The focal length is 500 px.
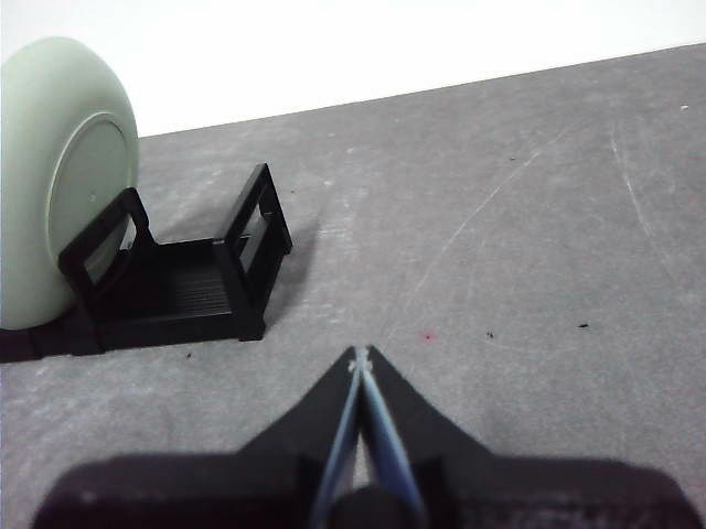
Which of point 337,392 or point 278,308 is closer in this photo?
point 337,392

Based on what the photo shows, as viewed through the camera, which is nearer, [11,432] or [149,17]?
[11,432]

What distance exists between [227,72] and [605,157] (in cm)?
55.1

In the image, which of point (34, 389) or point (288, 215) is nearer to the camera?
point (34, 389)

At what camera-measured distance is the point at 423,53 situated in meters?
0.728

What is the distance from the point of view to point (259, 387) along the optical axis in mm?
301

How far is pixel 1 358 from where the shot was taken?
36.3cm

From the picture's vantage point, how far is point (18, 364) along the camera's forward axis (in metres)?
0.361

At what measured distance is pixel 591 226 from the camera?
14.78 inches

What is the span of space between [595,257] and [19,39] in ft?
2.764

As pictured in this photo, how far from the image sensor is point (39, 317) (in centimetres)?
32.8

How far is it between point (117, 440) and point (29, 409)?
0.268ft

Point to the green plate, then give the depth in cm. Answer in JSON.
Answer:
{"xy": [61, 177], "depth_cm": 29.9}

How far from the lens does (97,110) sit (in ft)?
1.060

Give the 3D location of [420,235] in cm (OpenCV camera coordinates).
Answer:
(4.9, -2.3, 40.9)

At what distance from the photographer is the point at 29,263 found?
0.295 meters

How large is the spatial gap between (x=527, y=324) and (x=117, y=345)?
0.279 meters

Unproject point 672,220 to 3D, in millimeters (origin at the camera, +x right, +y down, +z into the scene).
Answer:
(225, -30, 363)
